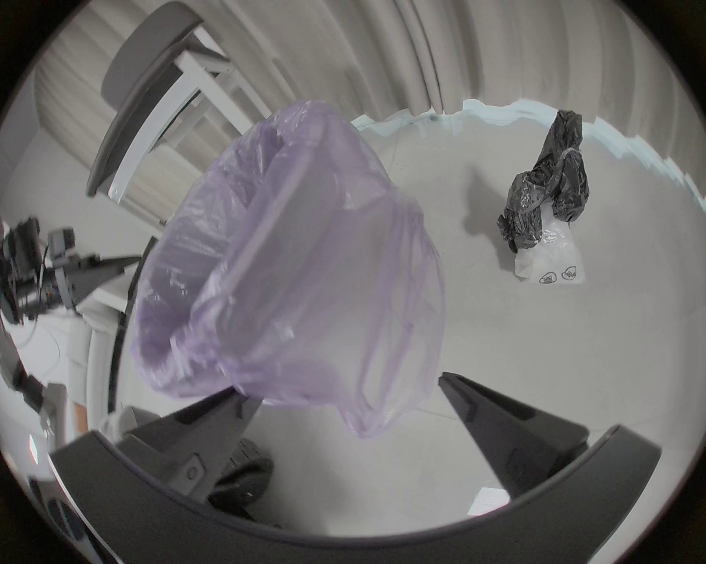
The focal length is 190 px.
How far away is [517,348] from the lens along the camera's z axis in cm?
18.3

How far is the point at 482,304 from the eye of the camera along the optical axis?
22.4 cm

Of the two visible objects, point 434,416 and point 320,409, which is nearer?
point 434,416

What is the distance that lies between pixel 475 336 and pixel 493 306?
0.047m

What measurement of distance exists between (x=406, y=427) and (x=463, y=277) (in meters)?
0.219

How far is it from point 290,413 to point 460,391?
0.297m

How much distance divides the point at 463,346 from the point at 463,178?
1.006ft

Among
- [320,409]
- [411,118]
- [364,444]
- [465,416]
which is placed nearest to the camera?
[465,416]

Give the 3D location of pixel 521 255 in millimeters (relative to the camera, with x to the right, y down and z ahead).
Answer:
(209, -32, 186)

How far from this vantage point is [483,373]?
0.627 ft

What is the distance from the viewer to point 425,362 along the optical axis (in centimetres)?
23.2

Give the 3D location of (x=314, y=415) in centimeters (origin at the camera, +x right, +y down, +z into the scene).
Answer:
(-5.9, 20.6, 25.3)

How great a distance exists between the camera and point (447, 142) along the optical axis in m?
0.366

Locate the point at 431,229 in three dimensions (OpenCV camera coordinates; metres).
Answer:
(0.134, -0.088, 0.300)

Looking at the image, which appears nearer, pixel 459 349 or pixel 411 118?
pixel 459 349

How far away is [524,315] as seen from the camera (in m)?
0.193

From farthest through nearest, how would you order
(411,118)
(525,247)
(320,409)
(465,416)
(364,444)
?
(411,118), (320,409), (364,444), (525,247), (465,416)

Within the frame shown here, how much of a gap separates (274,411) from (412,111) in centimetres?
77.3

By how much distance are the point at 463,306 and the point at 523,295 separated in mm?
87

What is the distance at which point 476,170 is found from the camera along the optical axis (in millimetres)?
305

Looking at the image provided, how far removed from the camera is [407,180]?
0.364 meters

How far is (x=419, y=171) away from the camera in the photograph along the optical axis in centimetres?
36.2

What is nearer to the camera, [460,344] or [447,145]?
[460,344]
